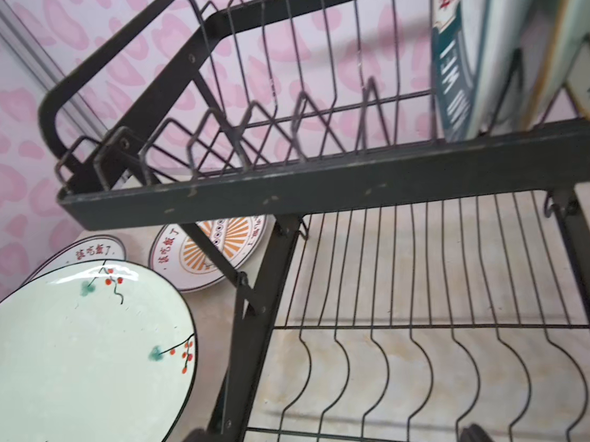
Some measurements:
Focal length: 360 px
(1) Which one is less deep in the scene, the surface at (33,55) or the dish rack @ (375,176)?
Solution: The dish rack @ (375,176).
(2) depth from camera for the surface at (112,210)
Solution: 16.1 centimeters.
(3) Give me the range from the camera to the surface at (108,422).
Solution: 31.3 centimeters.
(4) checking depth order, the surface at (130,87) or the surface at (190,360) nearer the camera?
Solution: The surface at (190,360).
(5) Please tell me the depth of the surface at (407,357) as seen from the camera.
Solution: 30.7 centimeters.
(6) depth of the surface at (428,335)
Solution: 31.2 centimeters.
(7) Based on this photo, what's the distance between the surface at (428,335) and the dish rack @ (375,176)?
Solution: 24.8 centimeters.
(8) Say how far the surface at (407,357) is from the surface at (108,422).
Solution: 26.6 centimeters.
